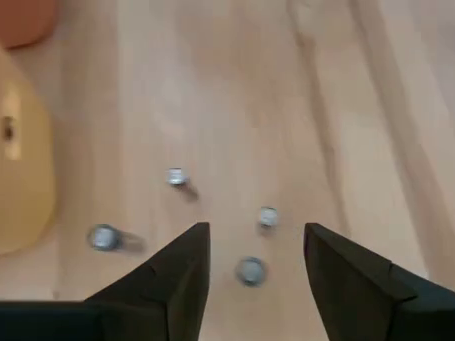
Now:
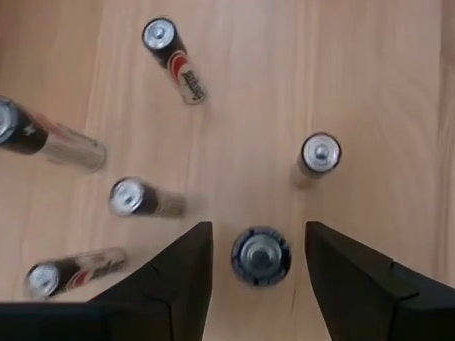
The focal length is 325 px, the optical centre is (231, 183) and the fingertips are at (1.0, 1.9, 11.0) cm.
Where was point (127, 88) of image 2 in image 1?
[150, 201]
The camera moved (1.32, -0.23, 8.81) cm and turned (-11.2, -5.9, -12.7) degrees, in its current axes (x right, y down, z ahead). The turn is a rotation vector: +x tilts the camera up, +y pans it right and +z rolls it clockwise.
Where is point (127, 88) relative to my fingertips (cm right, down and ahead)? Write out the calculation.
In image 1: (150, 201)
Lens distortion: small
Without the rotation = (150, 201) rotated by (11.2, 5.9, 12.7) degrees = (189, 123)
Disparity in x = 189 - 127 = 62 px
Pixels from centre = 189 - 231 = -42 px
Depth = (focal length * move right - pixels from centre * move ahead) / disparity = (325 * 1.32 - (-42) * 8.81) / 62 = (429 - (-370.02)) / 62 = 799.02 / 62 = 12.9 cm
Right of the camera = (x - centre x) * depth / focal length = (127 - 231) * 12.9 / 325 = -4.1 cm
Down from the camera = (y - centre y) * depth / focal length = (88 - 183) * 12.9 / 325 = -3.8 cm
From the fingertips = (right, down, depth) - fingertips = (-4.1, -3.8, 12.9) - (1.0, 1.9, 11.0) = (-5.1, -5.7, 1.9) cm
Between the fingers? no
